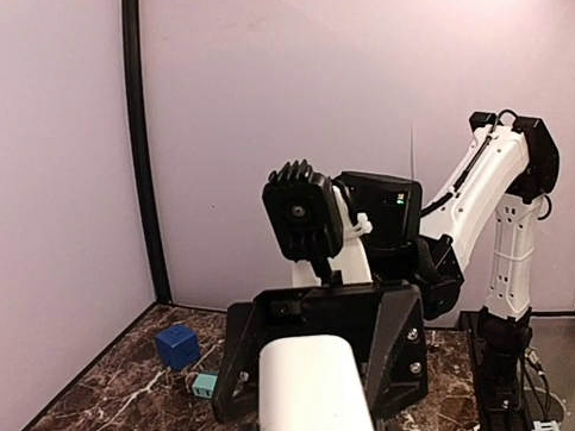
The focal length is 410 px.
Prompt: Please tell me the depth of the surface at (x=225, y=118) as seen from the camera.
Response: Roughly 84.4 centimeters.

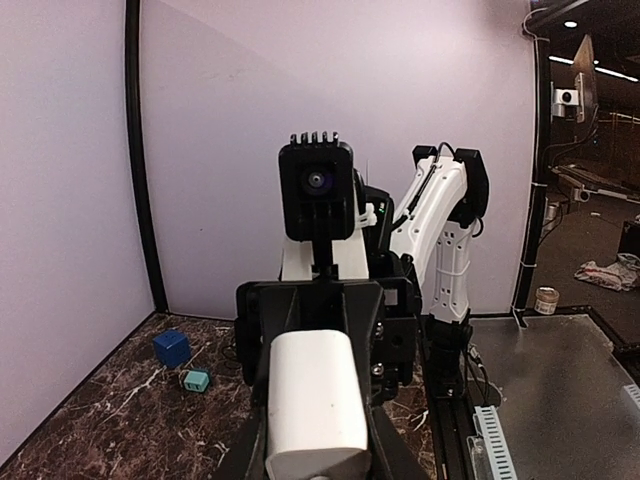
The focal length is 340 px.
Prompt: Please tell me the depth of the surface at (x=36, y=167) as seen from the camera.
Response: Roughly 51.6 centimeters.

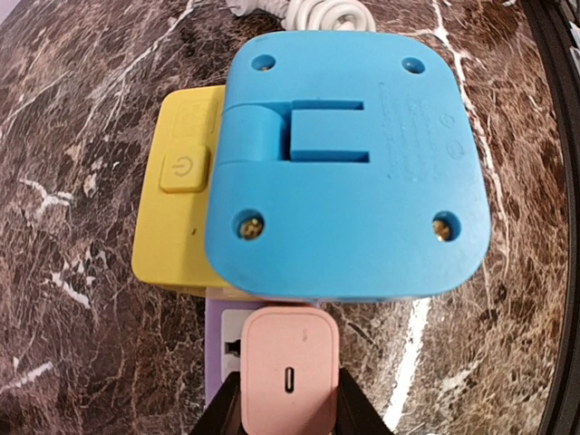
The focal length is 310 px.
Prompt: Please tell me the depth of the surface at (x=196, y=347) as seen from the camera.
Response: Roughly 15.1 centimeters.

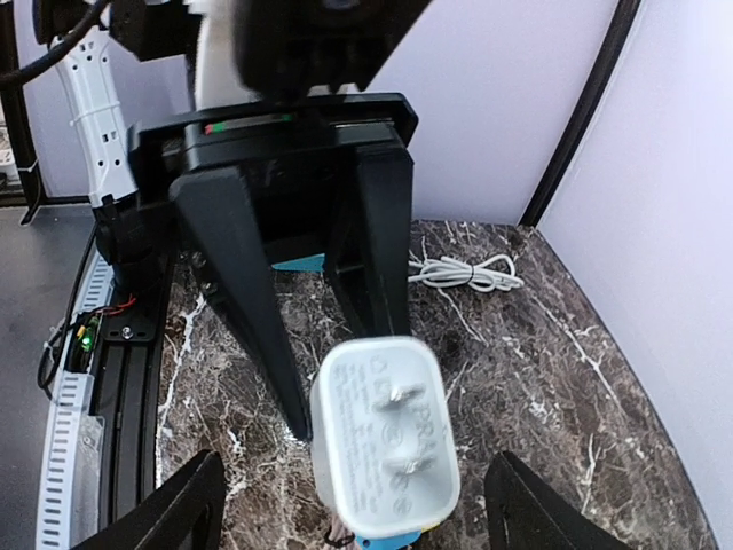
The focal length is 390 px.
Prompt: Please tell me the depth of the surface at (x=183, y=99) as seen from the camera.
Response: Roughly 52.0 centimeters.

